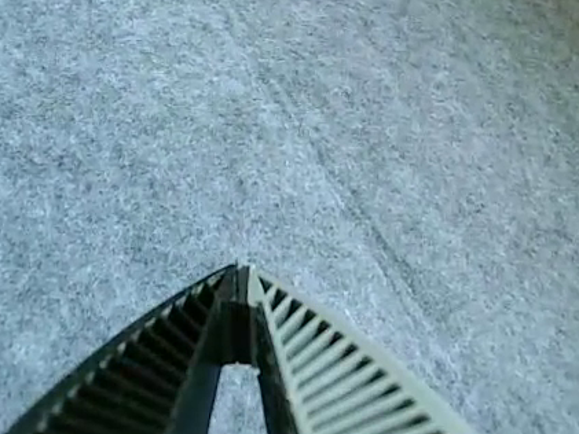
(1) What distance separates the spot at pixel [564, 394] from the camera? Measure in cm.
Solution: 22 cm
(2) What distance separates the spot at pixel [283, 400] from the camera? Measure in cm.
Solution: 9 cm
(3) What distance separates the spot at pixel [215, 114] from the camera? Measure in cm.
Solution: 20 cm
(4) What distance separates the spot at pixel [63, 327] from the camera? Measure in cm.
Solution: 16 cm
